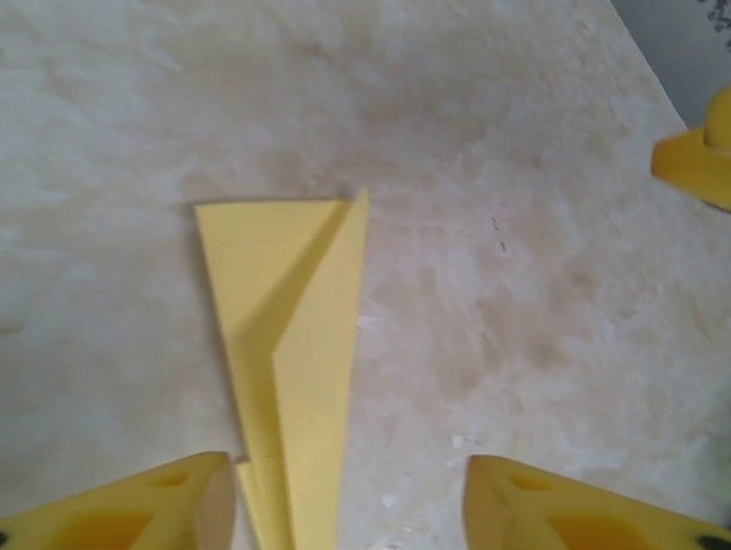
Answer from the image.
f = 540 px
What is the distance between the camera and the surface at x=135, y=360 (meters)? Answer: about 0.19m
how far away is the surface at x=284, y=471 from the camera in this shot
Answer in meters. Answer: about 0.20m
Distance from camera: which is greater, the surface at x=364, y=210 or the surface at x=123, y=282? Answer: the surface at x=364, y=210
From the viewpoint of this shot, is the surface at x=589, y=277 under 0.8m away? Write 1 for yes and 0 for no. Answer: 1
